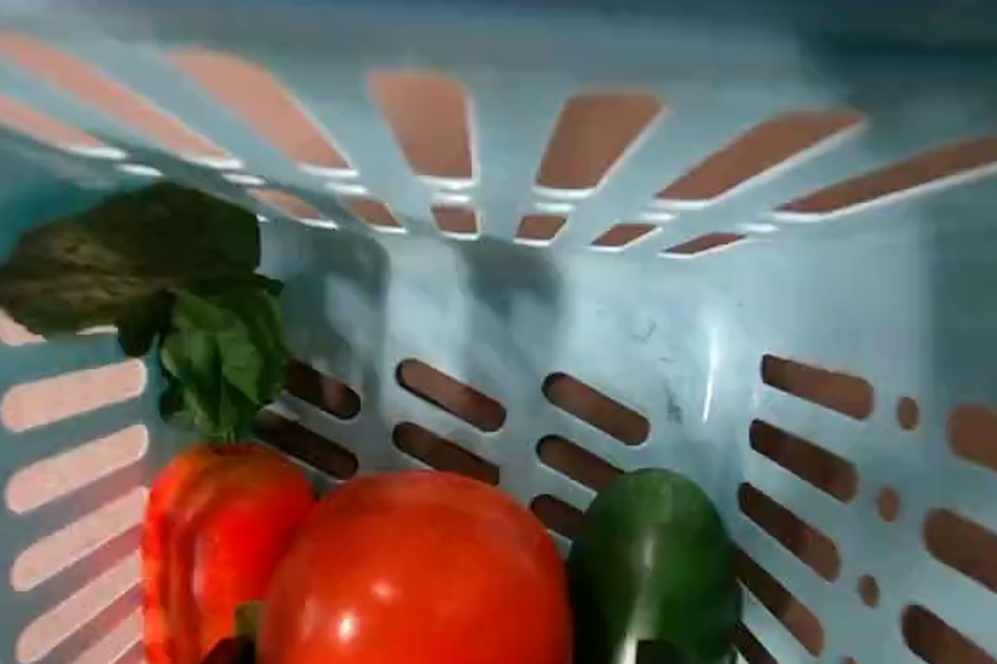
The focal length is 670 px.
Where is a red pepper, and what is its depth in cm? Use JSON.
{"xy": [207, 531], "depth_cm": 15.3}
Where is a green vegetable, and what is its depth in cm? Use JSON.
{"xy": [652, 583], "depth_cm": 16.2}
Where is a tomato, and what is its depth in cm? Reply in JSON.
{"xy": [408, 654], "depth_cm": 12.6}
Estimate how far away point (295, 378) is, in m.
0.187
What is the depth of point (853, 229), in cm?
10.3
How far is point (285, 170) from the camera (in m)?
0.099
